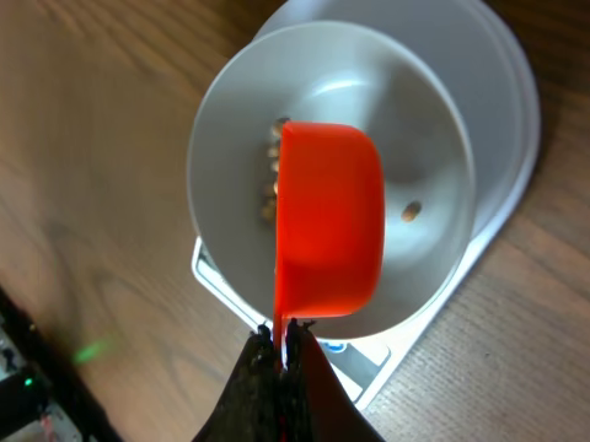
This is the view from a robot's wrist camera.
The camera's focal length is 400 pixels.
Range to pixel 357,66 in mm? Leave out the unit. 165
Give me the range from the camera to pixel 355,251. Report lengths in mm. Leave out the unit. 108
Between pixel 420,343 and pixel 586,74, how far is it in mm? Leave out the unit. 150
Which is at a greater distance from the camera, pixel 112,112 or pixel 215,49? pixel 112,112
